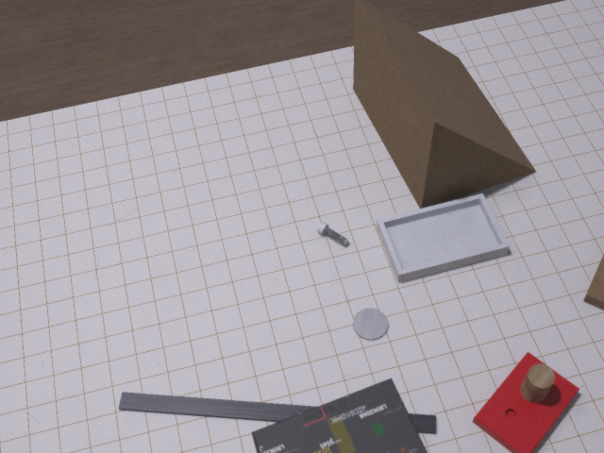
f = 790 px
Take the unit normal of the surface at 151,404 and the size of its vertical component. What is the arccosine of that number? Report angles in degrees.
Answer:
0°
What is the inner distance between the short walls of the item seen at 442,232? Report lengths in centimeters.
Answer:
8.0 cm
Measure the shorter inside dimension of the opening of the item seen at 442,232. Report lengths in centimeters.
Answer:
4.4 cm
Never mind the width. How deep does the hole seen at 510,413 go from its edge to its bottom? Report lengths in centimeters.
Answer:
0.4 cm
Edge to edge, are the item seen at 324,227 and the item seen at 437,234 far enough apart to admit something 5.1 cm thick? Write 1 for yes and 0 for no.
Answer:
0
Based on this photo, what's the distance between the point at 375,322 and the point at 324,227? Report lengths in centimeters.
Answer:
8.7 cm
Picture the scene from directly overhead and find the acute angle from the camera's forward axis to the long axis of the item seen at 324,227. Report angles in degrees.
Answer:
50°
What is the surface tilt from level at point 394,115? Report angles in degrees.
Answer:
90°
